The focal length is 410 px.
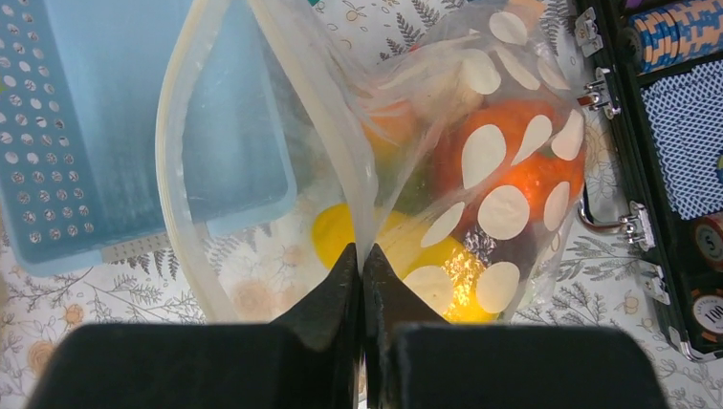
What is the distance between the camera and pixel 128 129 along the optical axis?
357 mm

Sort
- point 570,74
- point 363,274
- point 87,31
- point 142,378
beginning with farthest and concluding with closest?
1. point 87,31
2. point 570,74
3. point 363,274
4. point 142,378

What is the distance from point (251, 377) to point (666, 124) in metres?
0.34

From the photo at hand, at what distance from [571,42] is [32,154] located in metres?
0.42

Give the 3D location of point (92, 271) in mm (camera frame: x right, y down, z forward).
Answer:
(-245, 61, 376)

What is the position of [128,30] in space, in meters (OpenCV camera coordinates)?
(-0.198, -0.148, 0.349)

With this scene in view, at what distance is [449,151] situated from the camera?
0.19m

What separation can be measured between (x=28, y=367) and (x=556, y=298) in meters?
0.48

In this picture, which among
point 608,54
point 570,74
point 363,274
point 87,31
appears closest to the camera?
point 363,274

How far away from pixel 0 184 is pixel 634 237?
17.45 inches

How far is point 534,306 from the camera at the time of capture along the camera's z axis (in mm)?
325

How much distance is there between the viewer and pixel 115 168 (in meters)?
0.36

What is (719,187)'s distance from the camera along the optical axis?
27.6cm

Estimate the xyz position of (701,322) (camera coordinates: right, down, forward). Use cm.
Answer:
(24.3, 8.4, 29.0)

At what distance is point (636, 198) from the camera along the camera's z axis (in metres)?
0.28

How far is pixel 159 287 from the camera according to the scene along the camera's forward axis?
36.9 cm

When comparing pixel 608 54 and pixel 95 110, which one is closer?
pixel 608 54

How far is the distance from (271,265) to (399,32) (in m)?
0.22

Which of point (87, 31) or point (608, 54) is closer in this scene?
point (608, 54)

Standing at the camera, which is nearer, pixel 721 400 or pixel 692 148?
pixel 692 148

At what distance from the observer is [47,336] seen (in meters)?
0.39

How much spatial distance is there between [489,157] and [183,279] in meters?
0.29

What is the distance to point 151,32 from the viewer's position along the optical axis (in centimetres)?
34.7
